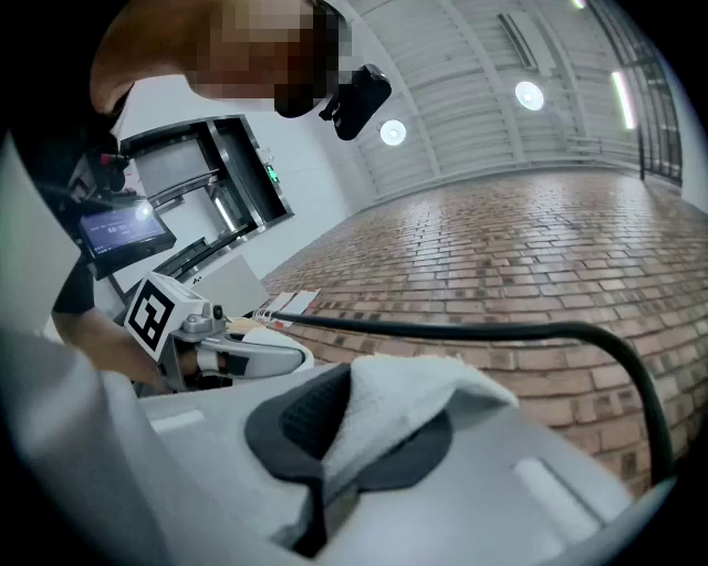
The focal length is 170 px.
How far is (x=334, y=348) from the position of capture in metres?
0.542

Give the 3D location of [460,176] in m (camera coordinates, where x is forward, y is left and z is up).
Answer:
(2.974, -2.319, 2.285)

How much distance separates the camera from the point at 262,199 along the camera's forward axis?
94.45 inches

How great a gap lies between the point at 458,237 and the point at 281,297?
1245 millimetres

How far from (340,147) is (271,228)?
3.062m

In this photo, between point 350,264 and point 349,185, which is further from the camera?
point 349,185

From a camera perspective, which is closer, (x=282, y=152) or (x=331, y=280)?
(x=331, y=280)

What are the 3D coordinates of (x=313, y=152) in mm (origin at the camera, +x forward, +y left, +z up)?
(3123, 926, 2845)

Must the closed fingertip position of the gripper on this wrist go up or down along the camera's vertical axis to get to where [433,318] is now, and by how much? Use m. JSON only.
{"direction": "down", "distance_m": 0.070}

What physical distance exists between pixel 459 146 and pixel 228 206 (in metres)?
4.612

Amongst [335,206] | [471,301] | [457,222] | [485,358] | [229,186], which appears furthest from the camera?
[335,206]

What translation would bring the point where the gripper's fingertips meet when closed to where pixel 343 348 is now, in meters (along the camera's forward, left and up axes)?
(0.420, 0.032, -0.174)

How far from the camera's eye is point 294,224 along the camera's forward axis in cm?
274.4

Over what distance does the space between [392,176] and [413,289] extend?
4259mm

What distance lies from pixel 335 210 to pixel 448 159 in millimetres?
2855

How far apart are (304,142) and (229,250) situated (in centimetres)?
286.3

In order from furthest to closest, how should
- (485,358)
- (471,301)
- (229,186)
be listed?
(229,186) > (471,301) > (485,358)

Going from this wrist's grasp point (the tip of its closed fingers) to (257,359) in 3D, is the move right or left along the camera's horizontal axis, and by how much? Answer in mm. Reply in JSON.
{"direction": "left", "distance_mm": 86}

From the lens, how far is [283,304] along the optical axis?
3.439 feet

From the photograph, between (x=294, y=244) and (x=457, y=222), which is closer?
(x=457, y=222)

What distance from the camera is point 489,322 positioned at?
1.252 ft

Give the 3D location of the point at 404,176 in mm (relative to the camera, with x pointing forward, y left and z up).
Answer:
(3720, -1230, 2607)

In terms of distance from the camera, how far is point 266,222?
94.89 inches

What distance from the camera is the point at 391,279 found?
792 mm

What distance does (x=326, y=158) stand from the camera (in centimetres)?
339.9

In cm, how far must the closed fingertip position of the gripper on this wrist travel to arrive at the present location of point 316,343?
54.6

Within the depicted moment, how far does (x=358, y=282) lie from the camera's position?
890mm
